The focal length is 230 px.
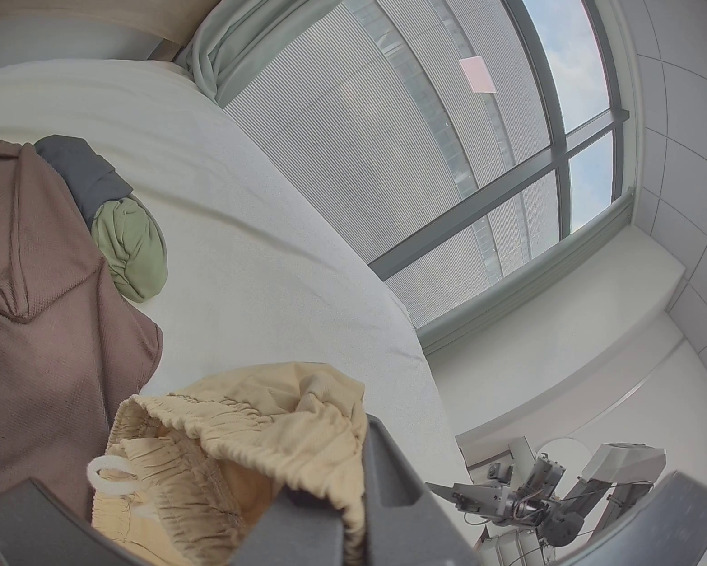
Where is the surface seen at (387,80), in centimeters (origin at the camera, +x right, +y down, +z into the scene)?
(16.6, -96.4, 90.7)

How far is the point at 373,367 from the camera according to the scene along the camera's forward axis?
65.5 cm

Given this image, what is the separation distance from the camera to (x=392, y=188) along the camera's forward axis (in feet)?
4.266

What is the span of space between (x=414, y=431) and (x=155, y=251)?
772 mm

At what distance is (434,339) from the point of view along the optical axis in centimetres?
191.3

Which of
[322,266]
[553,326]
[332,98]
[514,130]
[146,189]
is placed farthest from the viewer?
[553,326]

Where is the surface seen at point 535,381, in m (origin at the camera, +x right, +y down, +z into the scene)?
(1.494, 0.780, 1.523)

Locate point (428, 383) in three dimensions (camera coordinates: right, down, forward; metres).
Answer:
(0.384, 0.508, 1.097)

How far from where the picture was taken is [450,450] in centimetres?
82.4

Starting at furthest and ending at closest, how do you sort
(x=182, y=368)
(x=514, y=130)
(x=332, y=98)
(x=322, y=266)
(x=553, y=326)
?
(x=553, y=326) > (x=514, y=130) > (x=332, y=98) > (x=322, y=266) > (x=182, y=368)

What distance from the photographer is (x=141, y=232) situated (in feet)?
0.698

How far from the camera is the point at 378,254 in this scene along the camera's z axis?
5.201ft

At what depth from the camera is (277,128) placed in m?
0.970

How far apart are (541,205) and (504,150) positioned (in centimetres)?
56.1

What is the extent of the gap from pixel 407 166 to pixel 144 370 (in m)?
1.384

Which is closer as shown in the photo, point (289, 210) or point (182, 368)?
point (182, 368)

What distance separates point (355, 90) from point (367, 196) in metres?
0.567

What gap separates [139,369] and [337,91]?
1234 millimetres

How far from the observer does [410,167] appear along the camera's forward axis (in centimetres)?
123.8

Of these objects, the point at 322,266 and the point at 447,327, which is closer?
the point at 322,266

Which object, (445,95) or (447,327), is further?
(447,327)

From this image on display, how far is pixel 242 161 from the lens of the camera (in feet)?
2.214

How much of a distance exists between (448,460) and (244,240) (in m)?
1.011
